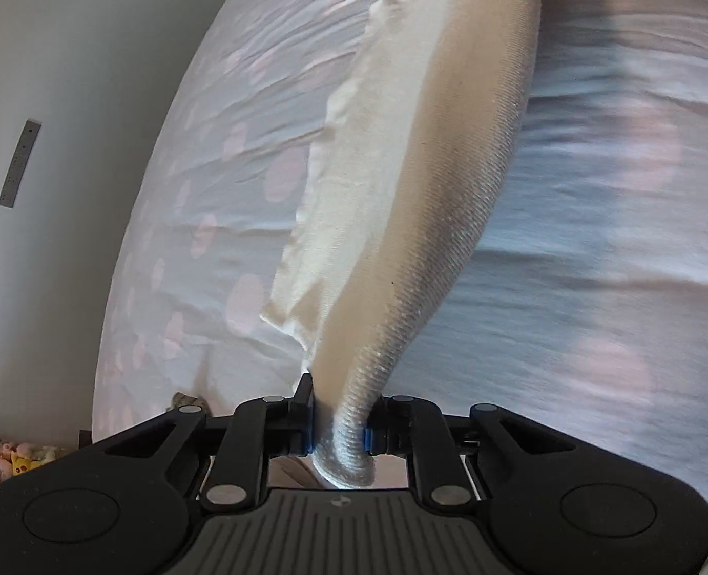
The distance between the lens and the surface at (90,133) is 1414 mm.
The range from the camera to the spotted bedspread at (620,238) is 157 mm.
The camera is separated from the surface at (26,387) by 1338 mm.
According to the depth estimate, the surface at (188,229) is 553 mm from the camera.
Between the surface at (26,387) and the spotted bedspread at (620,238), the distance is 2181 mm.
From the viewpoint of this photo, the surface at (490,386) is 189 mm away.
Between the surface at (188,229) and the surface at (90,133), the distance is 1475 mm.
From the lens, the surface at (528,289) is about 187 mm away.
